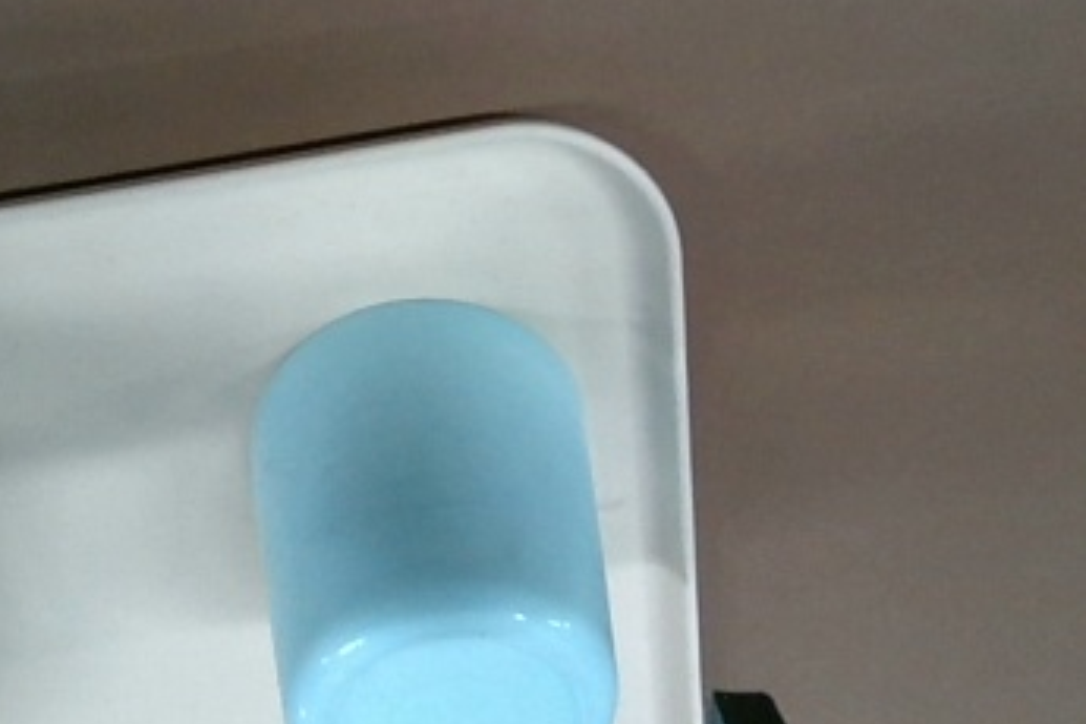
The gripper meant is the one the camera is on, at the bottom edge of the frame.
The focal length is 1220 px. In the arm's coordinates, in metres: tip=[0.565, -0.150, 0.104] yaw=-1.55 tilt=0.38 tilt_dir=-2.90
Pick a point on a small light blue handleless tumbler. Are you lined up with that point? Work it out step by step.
Small light blue handleless tumbler: pixel (426, 495)
Going straight down, the gripper lands at: (339, 390)
Offset right in the picture ≈ 0.014 m
Offset up in the picture ≈ -0.004 m
Picture right, in the arm's axes = (cos(yaw), sin(yaw)) = (cos(-1.55), sin(-1.55)) = (0.021, -1.000)
Picture up, in the arm's axes = (-sin(yaw), cos(yaw)) = (1.000, 0.021)
Move = offset right × picture right + offset up × picture up = 0.014 × (0.021, -1.000) + (-0.004) × (1.000, 0.021) = (-0.004, -0.014) m
Goal = tip + move = (0.565, -0.150) + (-0.004, -0.014) = (0.561, -0.164) m
Distance to move = √((-0.004)² + (-0.014)²) = 0.015 m
Lined up (within 0.02 m)? 0.015 < 0.02, so yes
